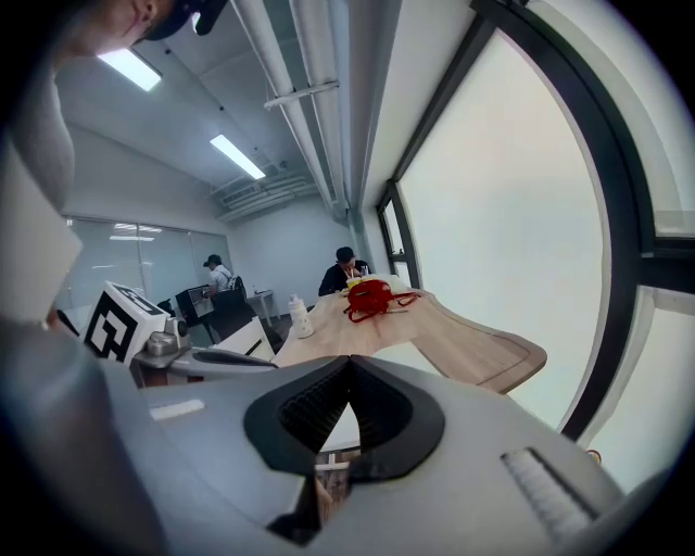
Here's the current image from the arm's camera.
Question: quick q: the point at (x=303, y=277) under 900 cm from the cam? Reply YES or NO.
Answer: YES

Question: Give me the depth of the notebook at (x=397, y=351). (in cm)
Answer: 39 cm

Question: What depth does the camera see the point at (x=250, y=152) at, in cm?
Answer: 218 cm

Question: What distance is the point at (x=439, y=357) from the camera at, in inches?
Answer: 14 in

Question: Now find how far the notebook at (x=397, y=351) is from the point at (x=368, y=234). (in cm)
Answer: 237 cm

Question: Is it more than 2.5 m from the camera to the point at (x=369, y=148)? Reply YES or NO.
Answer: NO

